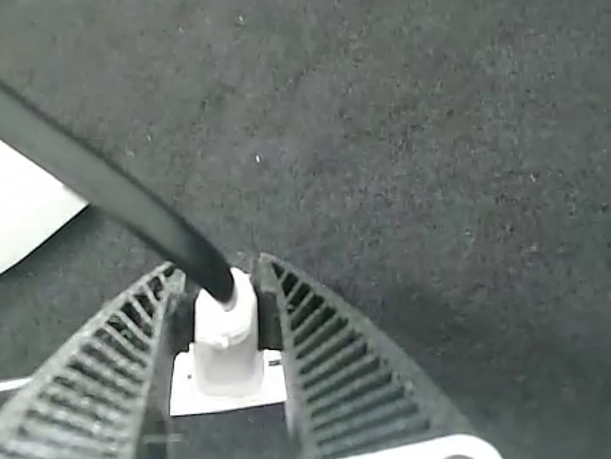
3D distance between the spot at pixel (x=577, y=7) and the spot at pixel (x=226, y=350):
0.148m
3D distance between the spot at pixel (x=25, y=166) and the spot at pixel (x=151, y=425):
0.116m
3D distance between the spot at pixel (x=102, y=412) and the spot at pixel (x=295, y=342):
0.035m
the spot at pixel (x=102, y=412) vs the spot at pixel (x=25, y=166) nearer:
The spot at pixel (x=102, y=412)
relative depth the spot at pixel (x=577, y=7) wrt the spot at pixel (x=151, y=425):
0.095m
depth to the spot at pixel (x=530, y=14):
0.188m
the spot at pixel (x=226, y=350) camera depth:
0.119m
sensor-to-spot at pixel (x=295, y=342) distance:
0.109m
